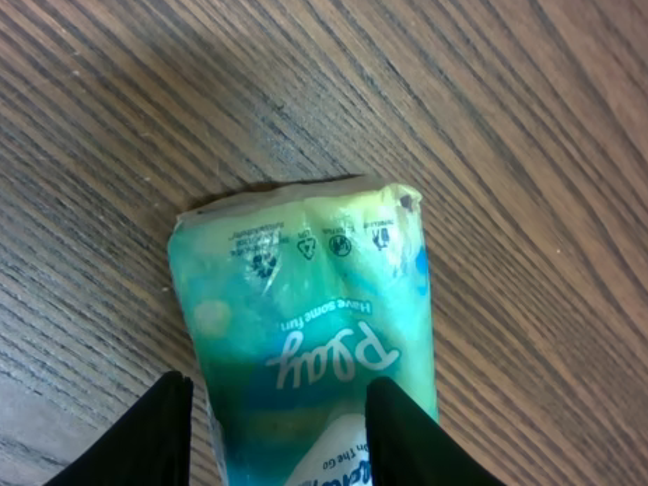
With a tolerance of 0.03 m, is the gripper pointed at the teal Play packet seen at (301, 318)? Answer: Yes.
